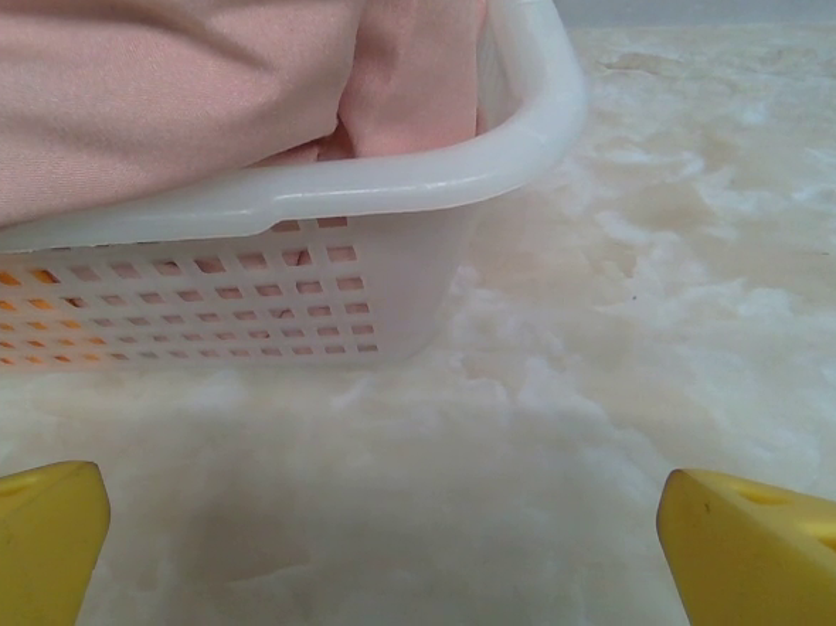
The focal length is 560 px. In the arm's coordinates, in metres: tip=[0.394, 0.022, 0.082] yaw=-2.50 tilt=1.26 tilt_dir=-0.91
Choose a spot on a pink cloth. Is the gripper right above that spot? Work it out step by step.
Pink cloth: at (105, 74)
Spot straight below the gripper: (397, 620)
Gap right in the image ≈ -0.039 m
Gap up in the image ≈ 0.039 m
Image right, in the arm's axes = (cos(yaw), sin(yaw)) = (cos(-2.50), sin(-2.50)) = (-0.801, -0.598)
Image up, in the arm's axes = (-sin(yaw), cos(yaw)) = (0.598, -0.801)
Move = gap right × image right + gap up × image up = -0.039 × (-0.801, -0.598) + 0.039 × (0.598, -0.801) = (0.055, -0.008) m
Target = tip + move = (0.394, 0.022) + (0.055, -0.008) = (0.449, 0.014) m
Length of the move = √(0.055² + (-0.008)²) = 0.056 m
Lined up (within 0.02 m)? 0.056 ≥ 0.02, so no
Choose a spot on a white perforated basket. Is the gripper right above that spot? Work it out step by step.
White perforated basket: at (206, 272)
Spot straight below the gripper: (397, 620)
Gap right in the image ≈ -0.044 m
Gap up in the image ≈ 0.059 m
Image right, in the arm's axes = (cos(yaw), sin(yaw)) = (cos(-2.50), sin(-2.50)) = (-0.801, -0.598)
Image up, in the arm's axes = (-sin(yaw), cos(yaw)) = (0.598, -0.801)
Move = gap right × image right + gap up × image up = -0.044 × (-0.801, -0.598) + 0.059 × (0.598, -0.801) = (0.071, -0.021) m
Target = tip + move = (0.394, 0.022) + (0.071, -0.021) = (0.465, 0.001) m
Length of the move = √(0.071² + (-0.021)²) = 0.074 m
Lined up (within 0.02 m)? 0.074 ≥ 0.02, so no
